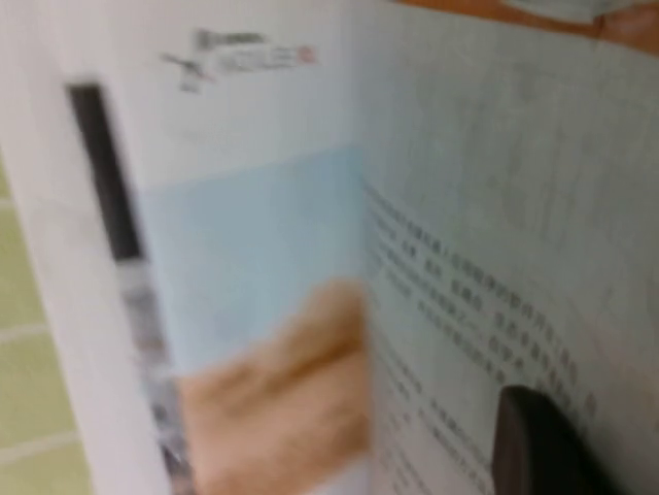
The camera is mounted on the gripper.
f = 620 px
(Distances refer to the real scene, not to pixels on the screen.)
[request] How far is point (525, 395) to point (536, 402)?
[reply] About 0.003m.
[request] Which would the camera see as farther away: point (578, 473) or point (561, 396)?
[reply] Point (561, 396).
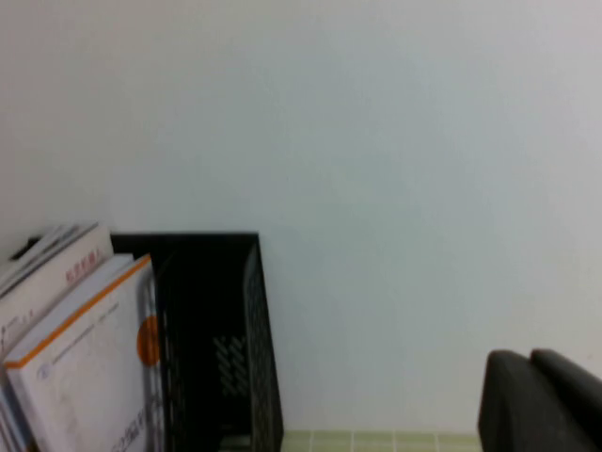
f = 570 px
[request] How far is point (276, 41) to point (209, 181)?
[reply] About 0.148m.
